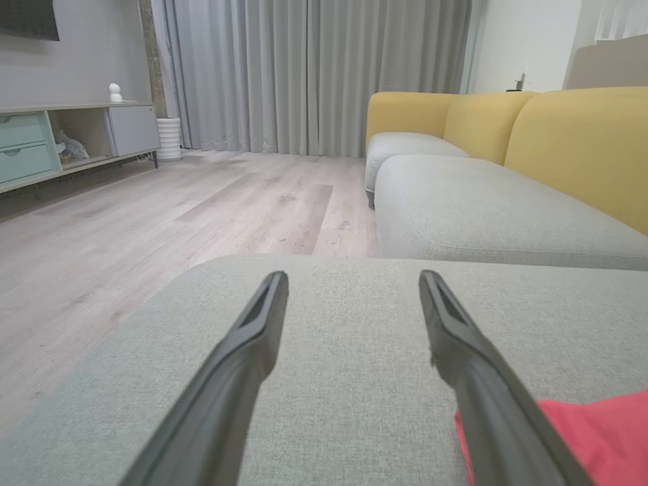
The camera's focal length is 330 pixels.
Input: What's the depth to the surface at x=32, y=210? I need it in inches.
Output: It's about 70.1 in away.
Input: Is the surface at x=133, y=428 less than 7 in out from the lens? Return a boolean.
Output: False
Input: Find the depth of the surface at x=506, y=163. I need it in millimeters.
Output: Roughly 1515 mm from the viewpoint.
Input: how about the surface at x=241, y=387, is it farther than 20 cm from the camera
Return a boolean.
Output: False
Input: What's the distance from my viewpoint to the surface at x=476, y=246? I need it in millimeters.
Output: Roughly 605 mm.
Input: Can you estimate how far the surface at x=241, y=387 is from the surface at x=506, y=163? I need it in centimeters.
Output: roughly 174.5 cm
